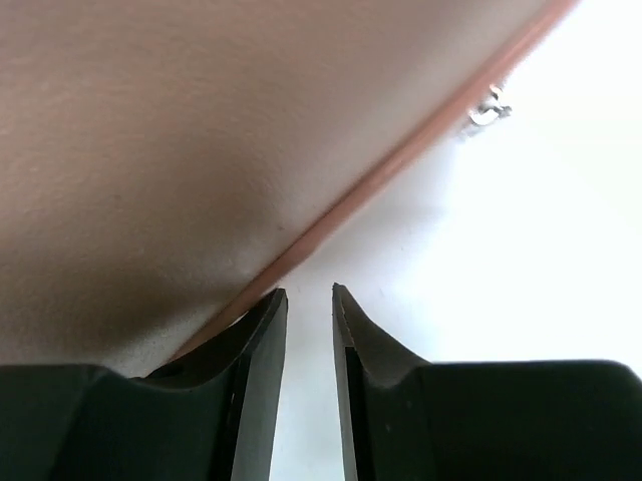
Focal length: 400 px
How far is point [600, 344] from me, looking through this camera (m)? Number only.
0.221

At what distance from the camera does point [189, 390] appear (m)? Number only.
0.052

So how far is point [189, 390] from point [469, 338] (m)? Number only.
0.213

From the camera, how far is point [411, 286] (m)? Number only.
0.238

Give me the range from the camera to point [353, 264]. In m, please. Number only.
0.244

